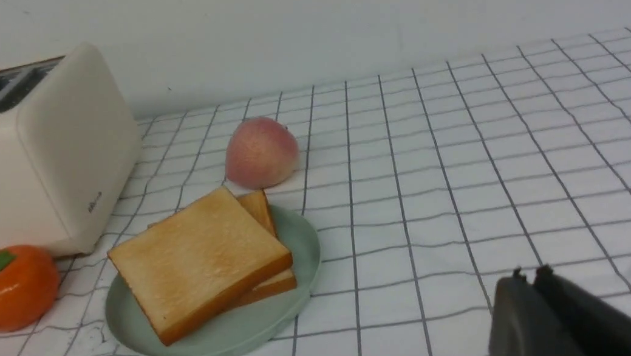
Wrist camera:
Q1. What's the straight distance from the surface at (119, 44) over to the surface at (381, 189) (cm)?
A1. 46.2 centimetres

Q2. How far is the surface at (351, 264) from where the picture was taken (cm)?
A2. 46.1 centimetres

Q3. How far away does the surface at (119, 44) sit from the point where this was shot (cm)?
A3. 78.1 centimetres

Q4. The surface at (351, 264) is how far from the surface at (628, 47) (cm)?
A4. 45.3 centimetres

